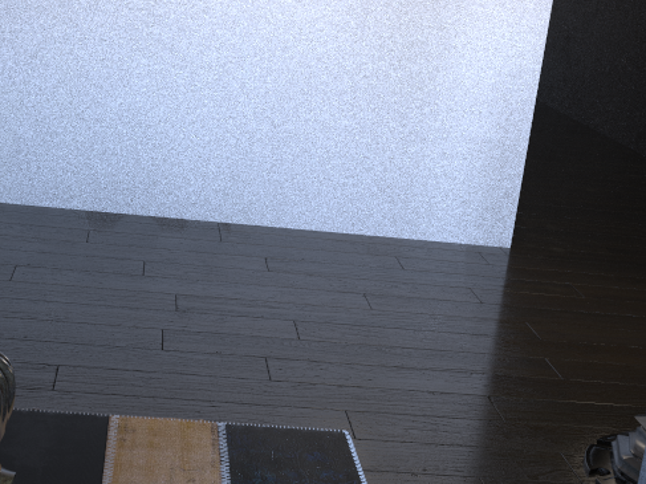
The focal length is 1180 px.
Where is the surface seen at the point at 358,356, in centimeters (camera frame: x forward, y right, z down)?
(310, 9, 30)

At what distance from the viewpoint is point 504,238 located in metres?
4.40

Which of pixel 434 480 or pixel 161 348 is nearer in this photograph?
pixel 434 480

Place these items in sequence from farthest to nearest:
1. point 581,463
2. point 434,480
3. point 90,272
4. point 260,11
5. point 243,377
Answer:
point 260,11 > point 90,272 > point 243,377 > point 581,463 > point 434,480

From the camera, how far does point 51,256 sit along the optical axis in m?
3.59

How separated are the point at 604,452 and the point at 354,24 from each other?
1.96 m

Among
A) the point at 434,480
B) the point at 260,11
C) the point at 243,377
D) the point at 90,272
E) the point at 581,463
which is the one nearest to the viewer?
the point at 434,480

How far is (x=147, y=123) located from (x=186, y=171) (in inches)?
8.6

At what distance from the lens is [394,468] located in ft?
8.14

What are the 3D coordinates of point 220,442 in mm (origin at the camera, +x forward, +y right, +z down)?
(2473, -215, 420)

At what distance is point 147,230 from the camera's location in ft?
13.2

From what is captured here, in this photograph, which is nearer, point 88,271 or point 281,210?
point 88,271

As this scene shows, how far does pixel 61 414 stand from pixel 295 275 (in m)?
1.34

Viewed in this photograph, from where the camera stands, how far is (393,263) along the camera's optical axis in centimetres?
401

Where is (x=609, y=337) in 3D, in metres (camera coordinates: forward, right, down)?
(3.52, 0.85, 0.28)

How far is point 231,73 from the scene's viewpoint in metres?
4.10

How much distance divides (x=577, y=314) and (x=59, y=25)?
1.97 m

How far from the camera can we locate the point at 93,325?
307cm

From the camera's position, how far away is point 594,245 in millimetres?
4610

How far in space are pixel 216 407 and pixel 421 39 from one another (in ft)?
6.36

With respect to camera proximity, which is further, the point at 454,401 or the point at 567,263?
the point at 567,263

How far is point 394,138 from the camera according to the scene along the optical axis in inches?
167

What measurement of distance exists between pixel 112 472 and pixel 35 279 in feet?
3.98
